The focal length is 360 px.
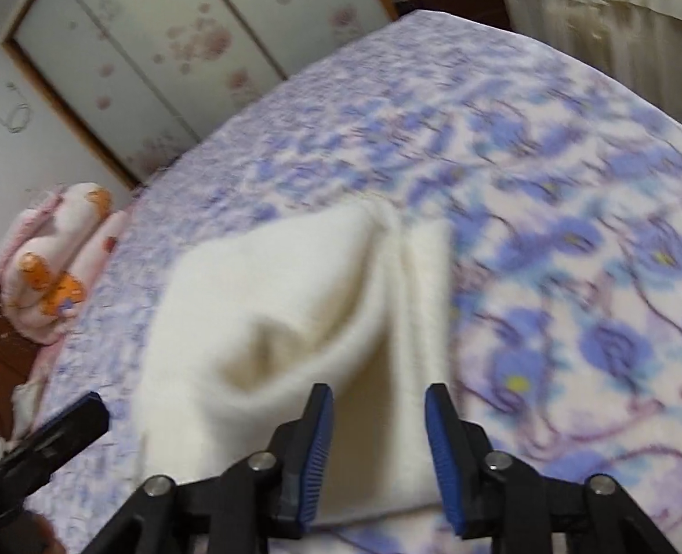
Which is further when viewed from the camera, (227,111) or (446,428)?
(227,111)

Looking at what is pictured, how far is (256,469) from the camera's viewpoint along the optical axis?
2.91 inches

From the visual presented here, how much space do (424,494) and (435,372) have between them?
7.5cm

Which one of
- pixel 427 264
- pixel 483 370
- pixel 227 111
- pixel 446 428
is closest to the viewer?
pixel 446 428

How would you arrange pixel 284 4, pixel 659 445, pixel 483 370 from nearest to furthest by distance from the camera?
pixel 659 445
pixel 483 370
pixel 284 4

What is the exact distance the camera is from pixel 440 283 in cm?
25.0

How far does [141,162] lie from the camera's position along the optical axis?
2.192 m

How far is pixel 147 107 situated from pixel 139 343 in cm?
204.4

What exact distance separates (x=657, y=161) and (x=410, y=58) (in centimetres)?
59.2

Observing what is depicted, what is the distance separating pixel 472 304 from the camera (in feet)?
0.792

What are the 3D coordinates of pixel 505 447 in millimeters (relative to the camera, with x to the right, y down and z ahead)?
(94, 98, 172)

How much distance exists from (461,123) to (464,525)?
1.391 feet

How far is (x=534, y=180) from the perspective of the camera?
270mm

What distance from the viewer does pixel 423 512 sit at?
0.176m

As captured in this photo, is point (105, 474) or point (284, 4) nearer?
point (105, 474)

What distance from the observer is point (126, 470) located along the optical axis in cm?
35.9

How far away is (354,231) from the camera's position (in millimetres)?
287

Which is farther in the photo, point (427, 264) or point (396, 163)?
point (396, 163)

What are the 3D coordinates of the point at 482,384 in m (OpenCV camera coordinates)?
(0.089, 0.068, 0.205)

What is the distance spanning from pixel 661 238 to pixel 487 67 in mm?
396

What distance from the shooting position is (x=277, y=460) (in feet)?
0.255

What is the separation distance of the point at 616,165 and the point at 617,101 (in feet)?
0.373

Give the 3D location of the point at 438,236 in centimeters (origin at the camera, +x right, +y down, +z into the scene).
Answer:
(7.9, -3.3, 28.1)
